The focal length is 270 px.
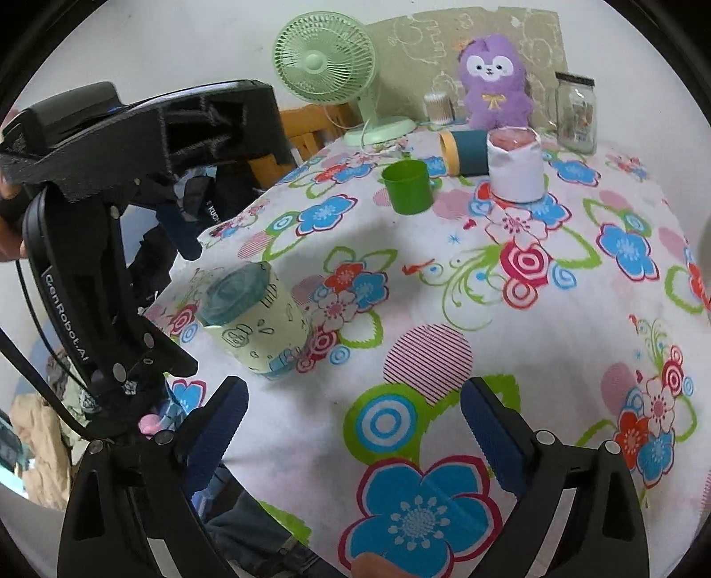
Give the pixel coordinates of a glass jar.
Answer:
(576, 111)

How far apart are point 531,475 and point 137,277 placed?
4.077 feet

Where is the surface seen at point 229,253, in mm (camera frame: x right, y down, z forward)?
(-187, -76, 378)

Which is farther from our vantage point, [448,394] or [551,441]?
[448,394]

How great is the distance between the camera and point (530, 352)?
0.499ft

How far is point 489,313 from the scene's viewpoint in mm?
182

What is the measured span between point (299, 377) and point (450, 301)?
128 millimetres

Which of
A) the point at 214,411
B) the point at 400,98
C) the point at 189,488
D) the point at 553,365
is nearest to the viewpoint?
the point at 189,488

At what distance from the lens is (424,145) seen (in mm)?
426

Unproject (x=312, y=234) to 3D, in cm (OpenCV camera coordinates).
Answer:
(-5.1, -8.6, 32.8)

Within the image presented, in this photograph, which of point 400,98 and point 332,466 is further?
point 400,98

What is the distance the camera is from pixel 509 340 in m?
0.16

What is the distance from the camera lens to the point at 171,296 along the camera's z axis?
1.192 feet

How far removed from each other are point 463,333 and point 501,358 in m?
0.03

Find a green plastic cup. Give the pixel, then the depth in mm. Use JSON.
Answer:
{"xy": [408, 187], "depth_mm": 261}

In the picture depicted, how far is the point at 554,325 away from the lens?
6.12 inches

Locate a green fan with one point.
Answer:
[329, 67]

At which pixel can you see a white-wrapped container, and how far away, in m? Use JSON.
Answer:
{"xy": [516, 167], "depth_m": 0.217}

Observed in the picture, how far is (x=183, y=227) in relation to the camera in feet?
0.54

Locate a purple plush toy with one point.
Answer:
[493, 80]

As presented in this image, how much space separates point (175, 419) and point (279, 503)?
667mm

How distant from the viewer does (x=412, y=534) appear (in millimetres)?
106
